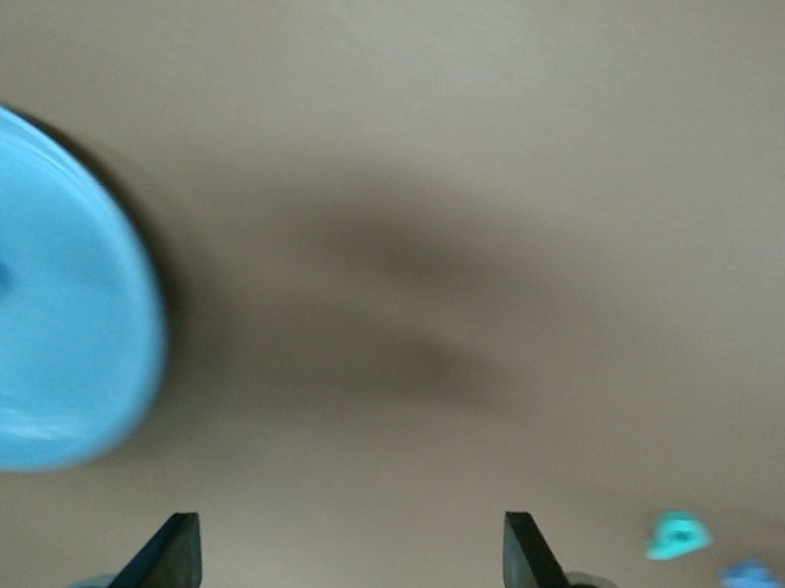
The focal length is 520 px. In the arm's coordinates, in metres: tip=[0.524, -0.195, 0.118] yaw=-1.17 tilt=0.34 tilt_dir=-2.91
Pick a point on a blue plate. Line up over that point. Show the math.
Blue plate: pixel (62, 335)
Where the gripper would land: (379, 348)
Gap right in the image ≈ -0.171 m
Gap up in the image ≈ 0.009 m
Image right, in the arm's axes = (cos(yaw), sin(yaw)) = (cos(-1.17), sin(-1.17)) = (0.390, -0.921)
Image up, in the arm's axes = (-sin(yaw), cos(yaw)) = (0.921, 0.390)
Move = gap right * image right + gap up * image up = -0.171 * (0.390, -0.921) + 0.009 * (0.921, 0.390) = (-0.058, 0.161) m
Target = tip + move = (0.524, -0.195) + (-0.058, 0.161) = (0.466, -0.034) m
Length of the move = sqrt((-0.058)^2 + 0.161^2) = 0.171 m
Lined up to begin with (within 0.02 m)? 0.171 >= 0.02, so no
